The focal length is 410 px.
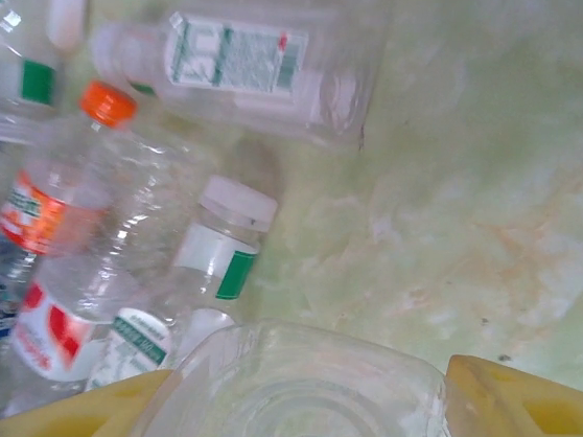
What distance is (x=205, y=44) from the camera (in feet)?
0.626

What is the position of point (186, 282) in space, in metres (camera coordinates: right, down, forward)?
(-0.054, 0.033, 0.210)

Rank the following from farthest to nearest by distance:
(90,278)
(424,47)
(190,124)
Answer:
(190,124), (90,278), (424,47)

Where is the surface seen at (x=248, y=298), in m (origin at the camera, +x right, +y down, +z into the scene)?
(-0.026, 0.048, 0.246)

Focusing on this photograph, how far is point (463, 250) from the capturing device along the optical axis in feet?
0.630

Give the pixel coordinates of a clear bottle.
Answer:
(310,413)

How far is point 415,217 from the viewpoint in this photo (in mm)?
203

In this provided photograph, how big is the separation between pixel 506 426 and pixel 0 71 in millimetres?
365

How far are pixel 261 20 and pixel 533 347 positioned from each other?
0.624 ft

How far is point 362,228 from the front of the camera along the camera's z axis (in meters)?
0.215

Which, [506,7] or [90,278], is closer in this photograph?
[506,7]

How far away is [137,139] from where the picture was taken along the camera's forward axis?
8.78 inches

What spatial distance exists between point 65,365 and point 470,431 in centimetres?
23.3

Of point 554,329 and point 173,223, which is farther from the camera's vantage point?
point 173,223

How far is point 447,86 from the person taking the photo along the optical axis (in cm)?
19.6

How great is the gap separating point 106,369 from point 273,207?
123 mm

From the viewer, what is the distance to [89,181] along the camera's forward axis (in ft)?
0.765

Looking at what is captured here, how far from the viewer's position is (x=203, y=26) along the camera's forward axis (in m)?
0.193
